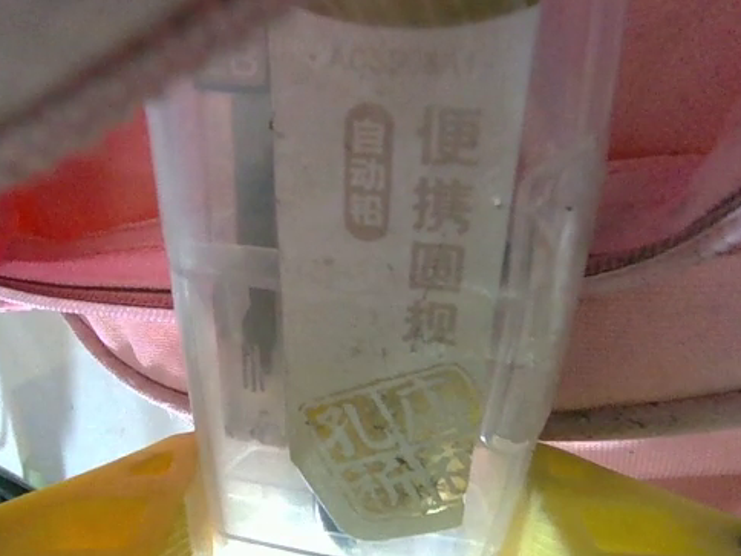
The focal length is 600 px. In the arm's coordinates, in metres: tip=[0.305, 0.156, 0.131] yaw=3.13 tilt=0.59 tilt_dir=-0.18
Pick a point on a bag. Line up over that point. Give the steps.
Bag: at (701, 388)
Where the gripper would land: (359, 469)
Offset right in the image ≈ 0.042 m
Offset up in the image ≈ 0.016 m
Image right, in the arm's axes = (cos(yaw), sin(yaw)) = (cos(3.13), sin(3.13)) = (-1.000, 0.012)
Image up, in the arm's axes = (-sin(yaw), cos(yaw)) = (-0.012, -1.000)
Move = offset right × image right + offset up × image up = 0.042 × (-1.000, 0.012) + 0.016 × (-0.012, -1.000) = (-0.042, -0.015) m
New position = tip + move = (0.305, 0.156) + (-0.042, -0.015) = (0.263, 0.141) m
Length of the move = √((-0.042)² + (-0.015)²) = 0.045 m
Lined up before moving (within 0.02 m)? 0.045 ≥ 0.02, so no
